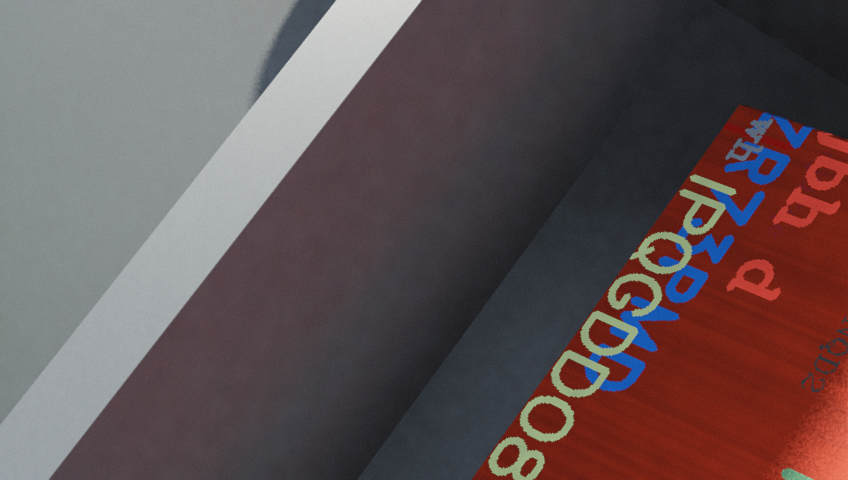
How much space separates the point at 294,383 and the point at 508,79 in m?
0.061

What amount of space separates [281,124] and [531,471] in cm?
16.3

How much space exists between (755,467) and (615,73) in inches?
3.88

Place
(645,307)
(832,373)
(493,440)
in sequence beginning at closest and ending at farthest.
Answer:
(832,373)
(645,307)
(493,440)

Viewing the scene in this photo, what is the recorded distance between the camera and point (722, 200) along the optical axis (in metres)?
0.417

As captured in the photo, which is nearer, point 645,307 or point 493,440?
point 645,307

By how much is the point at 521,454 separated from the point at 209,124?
130 millimetres

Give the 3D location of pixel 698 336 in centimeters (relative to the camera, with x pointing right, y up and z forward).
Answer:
(5.4, -1.9, 40.1)

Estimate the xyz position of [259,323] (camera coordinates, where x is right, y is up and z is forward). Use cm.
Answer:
(-2.3, -1.2, 28.7)

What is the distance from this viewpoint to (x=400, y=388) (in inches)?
17.15

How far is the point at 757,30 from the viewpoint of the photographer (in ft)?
1.617

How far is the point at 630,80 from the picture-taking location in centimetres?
46.2

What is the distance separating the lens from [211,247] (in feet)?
0.817

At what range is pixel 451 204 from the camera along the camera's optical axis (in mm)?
361

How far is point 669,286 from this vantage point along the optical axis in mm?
411

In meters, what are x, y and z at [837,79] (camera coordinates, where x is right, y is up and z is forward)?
(0.099, 0.038, 0.489)

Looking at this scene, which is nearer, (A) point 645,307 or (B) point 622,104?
(A) point 645,307

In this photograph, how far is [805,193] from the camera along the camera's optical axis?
409 mm

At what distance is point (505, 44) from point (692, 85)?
177mm

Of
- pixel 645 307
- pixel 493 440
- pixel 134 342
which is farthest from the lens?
pixel 493 440

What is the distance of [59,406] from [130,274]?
18 mm

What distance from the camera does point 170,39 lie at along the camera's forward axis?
0.495 m

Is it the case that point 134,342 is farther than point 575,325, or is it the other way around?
point 575,325
